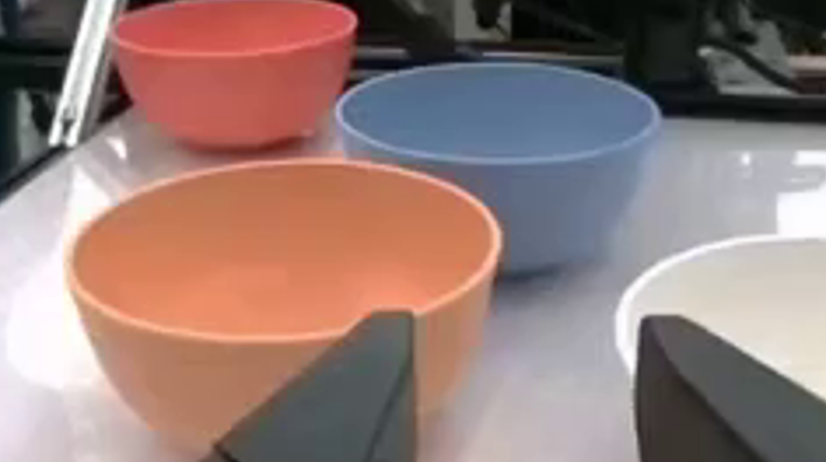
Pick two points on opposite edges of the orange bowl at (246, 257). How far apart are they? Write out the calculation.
Real size ≈ 14.3 cm
Opposite edges: (85, 326), (494, 266)
Size in pixels = √((494 − 85)² + (326 − 266)²) = 413 px
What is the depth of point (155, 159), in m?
0.724
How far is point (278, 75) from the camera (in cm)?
67.6
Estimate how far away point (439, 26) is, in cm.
85.2
